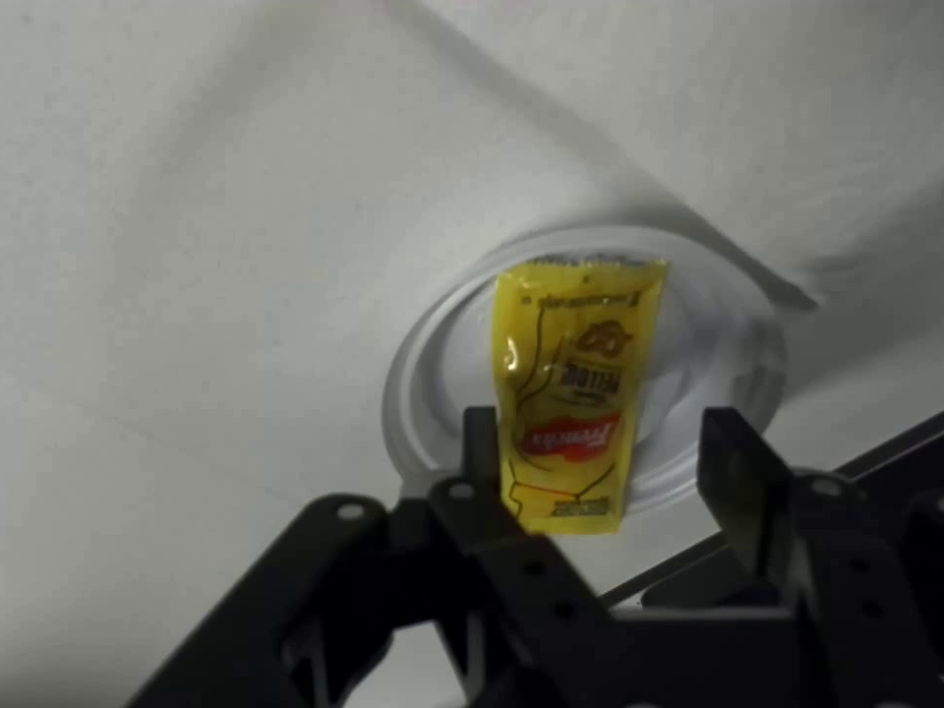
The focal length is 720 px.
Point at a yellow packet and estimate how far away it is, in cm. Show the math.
Position in the image: (577, 379)
Endpoints: (495, 388), (639, 400)
Size in pixels = √((639 - 495)² + (400 - 388)²) = 144 px
True size ≈ 3.5 cm
Depth = focal length × true size / size in pixels = 720 × 3.5 / 144 = 17.5 cm
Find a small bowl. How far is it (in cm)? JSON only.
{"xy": [729, 344], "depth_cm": 17.9}
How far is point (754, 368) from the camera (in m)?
0.183
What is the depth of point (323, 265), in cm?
15.2
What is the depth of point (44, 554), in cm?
20.8
